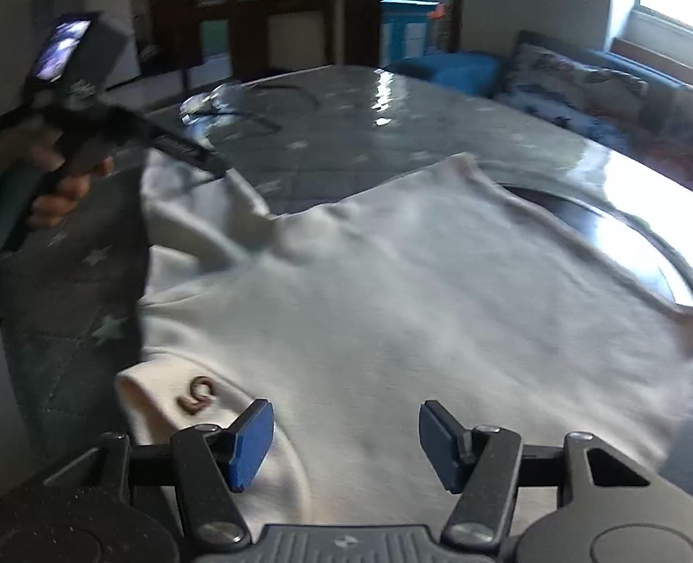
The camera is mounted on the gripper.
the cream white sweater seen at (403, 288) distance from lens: 26 centimetres
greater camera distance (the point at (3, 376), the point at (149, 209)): the point at (149, 209)
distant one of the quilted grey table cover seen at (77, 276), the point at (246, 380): the quilted grey table cover seen at (77, 276)
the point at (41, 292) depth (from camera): 26 centimetres
